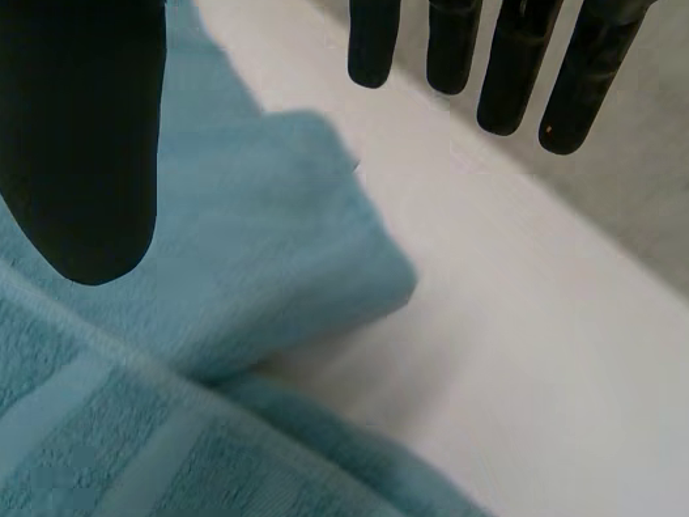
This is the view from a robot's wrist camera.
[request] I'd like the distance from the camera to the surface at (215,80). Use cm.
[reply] 45.5 cm.
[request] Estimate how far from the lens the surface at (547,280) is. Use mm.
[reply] 459 mm.
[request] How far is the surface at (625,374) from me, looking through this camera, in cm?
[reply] 40.6 cm.
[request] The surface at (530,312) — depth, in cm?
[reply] 40.8 cm.
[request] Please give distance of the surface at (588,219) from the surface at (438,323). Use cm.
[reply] 34.5 cm.
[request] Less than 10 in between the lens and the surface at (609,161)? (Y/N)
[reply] N.
